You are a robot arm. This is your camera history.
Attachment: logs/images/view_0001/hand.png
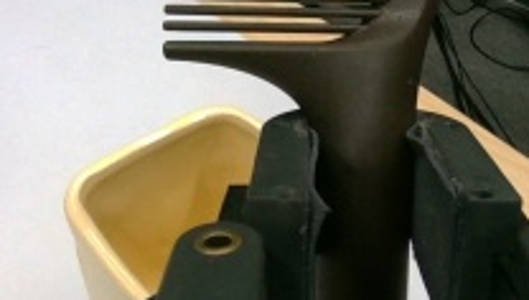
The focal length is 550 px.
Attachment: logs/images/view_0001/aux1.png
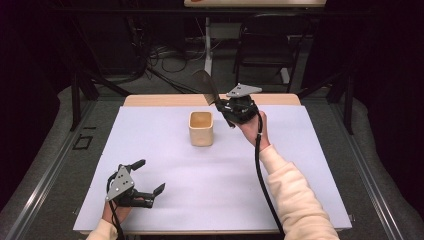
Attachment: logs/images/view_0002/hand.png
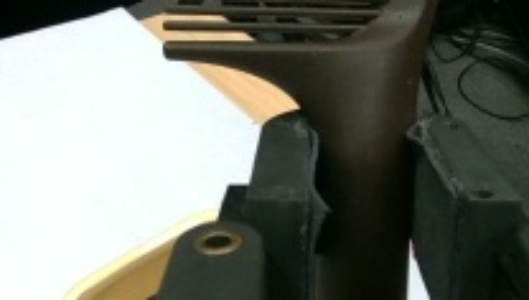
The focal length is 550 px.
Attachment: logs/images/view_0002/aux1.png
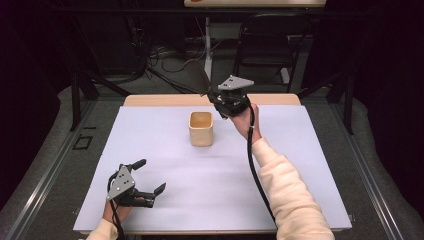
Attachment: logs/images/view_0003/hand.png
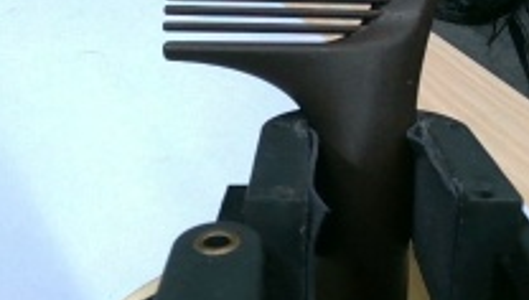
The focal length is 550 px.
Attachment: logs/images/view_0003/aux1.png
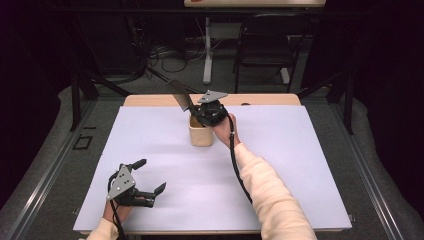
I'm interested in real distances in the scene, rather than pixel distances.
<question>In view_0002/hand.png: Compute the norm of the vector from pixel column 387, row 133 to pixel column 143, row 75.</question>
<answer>40.4 cm</answer>
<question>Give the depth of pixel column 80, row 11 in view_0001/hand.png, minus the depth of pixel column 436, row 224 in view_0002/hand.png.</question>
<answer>38.1 cm</answer>
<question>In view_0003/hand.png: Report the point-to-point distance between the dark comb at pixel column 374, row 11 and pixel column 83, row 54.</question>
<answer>28.3 cm</answer>
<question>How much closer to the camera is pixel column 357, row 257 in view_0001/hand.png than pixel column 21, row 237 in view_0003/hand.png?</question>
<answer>15.7 cm</answer>
